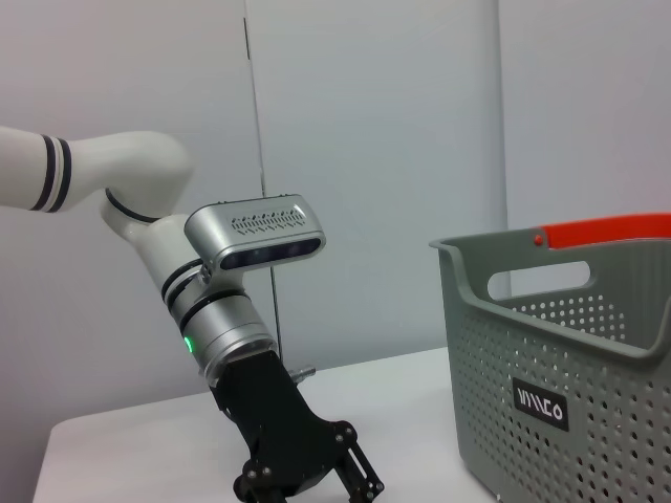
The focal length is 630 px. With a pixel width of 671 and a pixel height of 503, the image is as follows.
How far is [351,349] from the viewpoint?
0.938 m

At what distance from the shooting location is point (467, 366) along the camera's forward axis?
507 millimetres

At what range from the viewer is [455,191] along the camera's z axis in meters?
0.934

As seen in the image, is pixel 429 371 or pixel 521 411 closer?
pixel 521 411

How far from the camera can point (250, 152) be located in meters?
0.855

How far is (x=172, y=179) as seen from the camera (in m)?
0.560

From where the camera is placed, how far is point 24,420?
825 mm

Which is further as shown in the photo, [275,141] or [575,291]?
[275,141]

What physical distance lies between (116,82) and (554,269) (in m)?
0.622

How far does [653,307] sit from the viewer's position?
24.27 inches

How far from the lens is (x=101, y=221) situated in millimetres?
809

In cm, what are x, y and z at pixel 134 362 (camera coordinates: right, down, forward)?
(-27.5, 14.4, 84.9)

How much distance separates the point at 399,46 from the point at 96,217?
18.20 inches

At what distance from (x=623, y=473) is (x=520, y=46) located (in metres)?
0.652

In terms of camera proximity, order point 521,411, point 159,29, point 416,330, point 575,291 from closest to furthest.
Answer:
1. point 521,411
2. point 575,291
3. point 159,29
4. point 416,330

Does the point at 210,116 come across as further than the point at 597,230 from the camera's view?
Yes

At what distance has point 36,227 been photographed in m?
0.797

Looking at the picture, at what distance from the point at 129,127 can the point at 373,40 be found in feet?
1.127

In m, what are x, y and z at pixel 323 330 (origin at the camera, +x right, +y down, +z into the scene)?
(-0.026, 0.112, 0.923)

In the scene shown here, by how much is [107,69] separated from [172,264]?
0.379 meters

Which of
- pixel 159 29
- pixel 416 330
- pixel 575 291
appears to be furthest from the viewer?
pixel 416 330

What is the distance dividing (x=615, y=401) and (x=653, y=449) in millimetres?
30

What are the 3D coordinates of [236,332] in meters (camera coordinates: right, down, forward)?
(-0.083, 0.063, 0.504)
